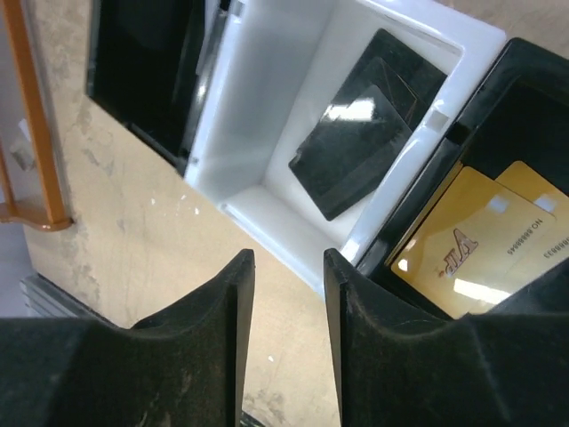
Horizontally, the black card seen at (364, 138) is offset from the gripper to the right.
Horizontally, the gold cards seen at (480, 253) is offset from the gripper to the right.
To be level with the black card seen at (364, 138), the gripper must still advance ten centimetres.
